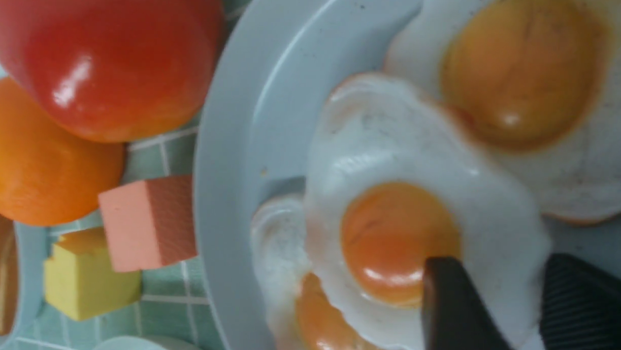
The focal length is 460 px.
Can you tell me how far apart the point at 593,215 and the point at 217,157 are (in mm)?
125

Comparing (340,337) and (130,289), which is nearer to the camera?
(340,337)

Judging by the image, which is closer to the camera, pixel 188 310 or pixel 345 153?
pixel 345 153

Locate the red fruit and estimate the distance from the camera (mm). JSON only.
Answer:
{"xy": [130, 66], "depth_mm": 147}

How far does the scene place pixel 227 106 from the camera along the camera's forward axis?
0.17 metres

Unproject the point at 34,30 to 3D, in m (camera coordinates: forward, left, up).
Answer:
(0.140, 0.082, 0.043)

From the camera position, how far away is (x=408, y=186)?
0.12 metres

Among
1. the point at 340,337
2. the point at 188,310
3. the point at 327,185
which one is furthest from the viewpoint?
the point at 188,310

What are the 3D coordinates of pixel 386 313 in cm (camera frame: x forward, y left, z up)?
(12.6, -2.1, -3.8)

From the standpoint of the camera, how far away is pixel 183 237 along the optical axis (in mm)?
189

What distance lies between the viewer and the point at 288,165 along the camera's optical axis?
0.17 m

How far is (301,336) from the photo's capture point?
0.17 metres

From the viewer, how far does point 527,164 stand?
0.12 metres

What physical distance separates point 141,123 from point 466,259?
117mm

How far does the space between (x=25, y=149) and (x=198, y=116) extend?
7.7cm

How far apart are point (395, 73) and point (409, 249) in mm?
53

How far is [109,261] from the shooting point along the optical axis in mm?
233

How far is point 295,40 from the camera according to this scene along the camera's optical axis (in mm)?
154
